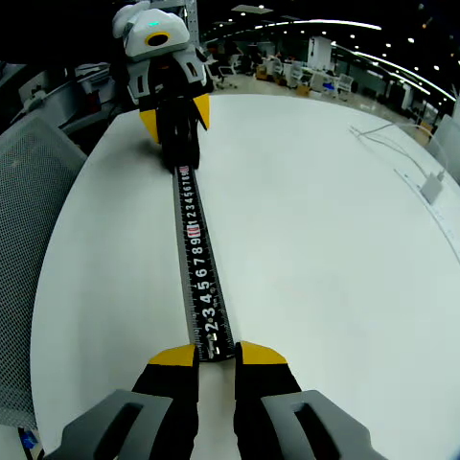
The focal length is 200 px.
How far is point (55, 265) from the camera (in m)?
0.164
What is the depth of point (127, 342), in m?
0.126
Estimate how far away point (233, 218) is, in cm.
18.6
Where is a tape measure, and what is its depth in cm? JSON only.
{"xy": [206, 309], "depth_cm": 13.2}
